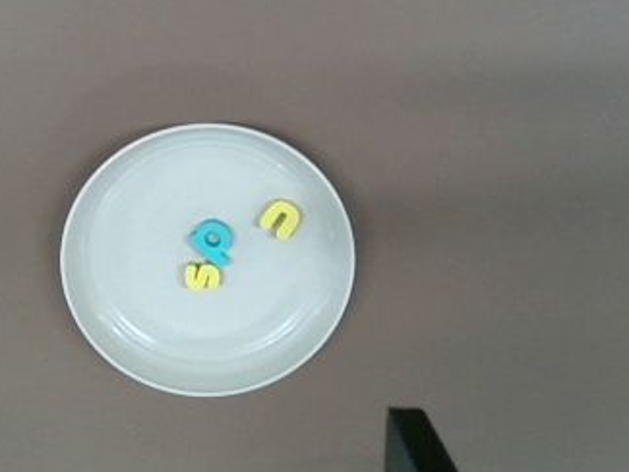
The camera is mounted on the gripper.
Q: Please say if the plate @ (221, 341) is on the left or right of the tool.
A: right
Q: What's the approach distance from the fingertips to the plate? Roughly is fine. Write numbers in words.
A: thirty-seven centimetres
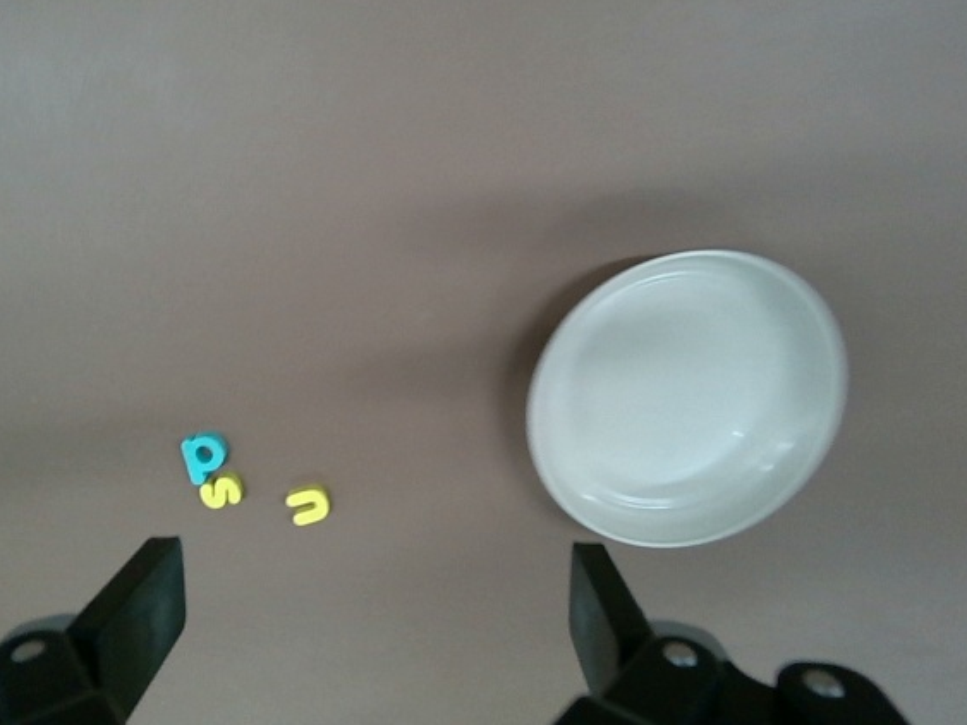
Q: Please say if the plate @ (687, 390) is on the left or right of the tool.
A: right
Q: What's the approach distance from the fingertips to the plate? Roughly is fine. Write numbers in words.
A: twenty-six centimetres
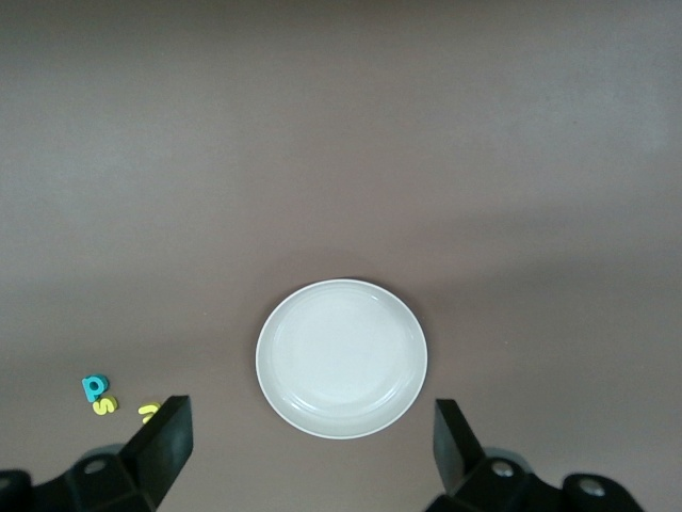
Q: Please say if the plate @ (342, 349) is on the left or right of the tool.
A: right
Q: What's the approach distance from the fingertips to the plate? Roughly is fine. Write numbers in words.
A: thirty-two centimetres
